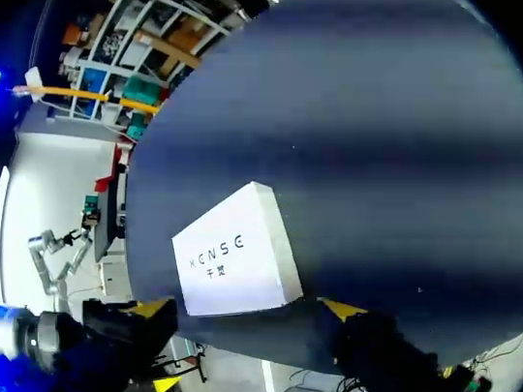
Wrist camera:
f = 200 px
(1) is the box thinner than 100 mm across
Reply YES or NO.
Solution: NO.
